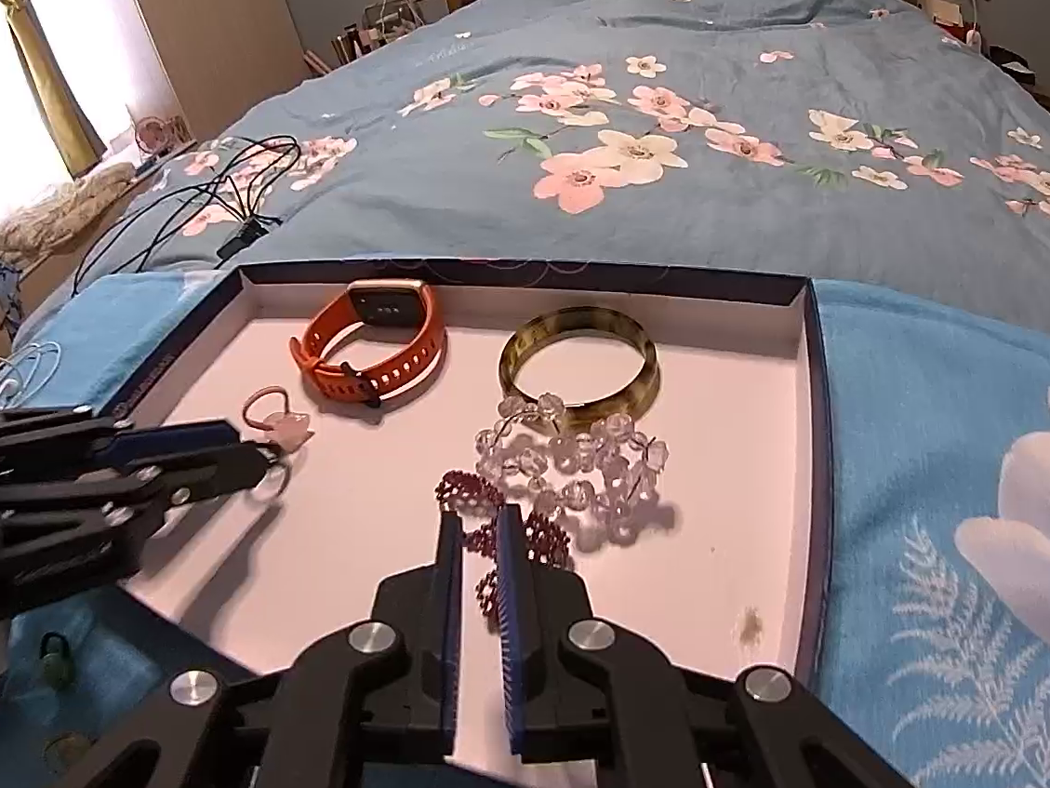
Suppose a robot must pull the pink charm, not push it, so it ends up further off-centre in the image. Which side of the pink charm should the gripper hold, left or right? Return JSON. -> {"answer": "left"}
Scanning the photo from top to bottom, do you reach the pink charm after the orange watch? Return JSON. -> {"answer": "yes"}
To reach the pink charm from the image centre, should the gripper move towards or away from the image's left edge? Return JSON. -> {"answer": "towards"}
